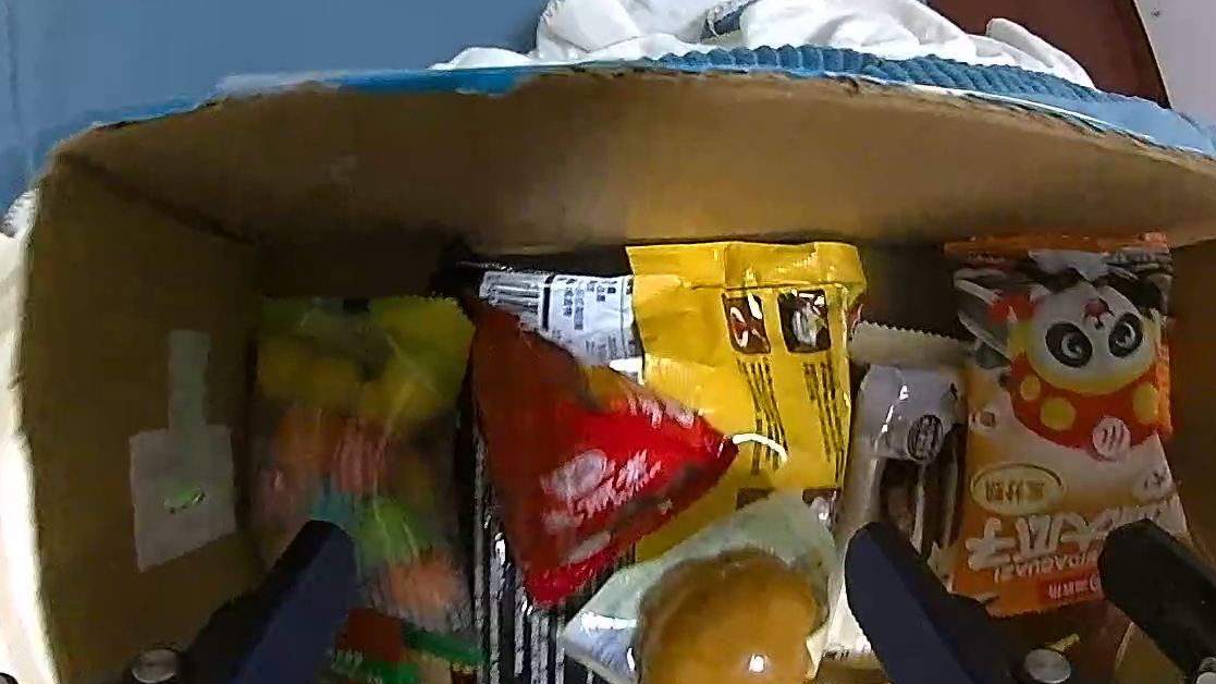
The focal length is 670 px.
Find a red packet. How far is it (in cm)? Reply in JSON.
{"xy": [594, 455], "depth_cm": 13.5}
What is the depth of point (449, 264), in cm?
16.5
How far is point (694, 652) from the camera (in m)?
0.139
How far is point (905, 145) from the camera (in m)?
0.112
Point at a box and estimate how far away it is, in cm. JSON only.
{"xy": [166, 224], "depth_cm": 12.1}
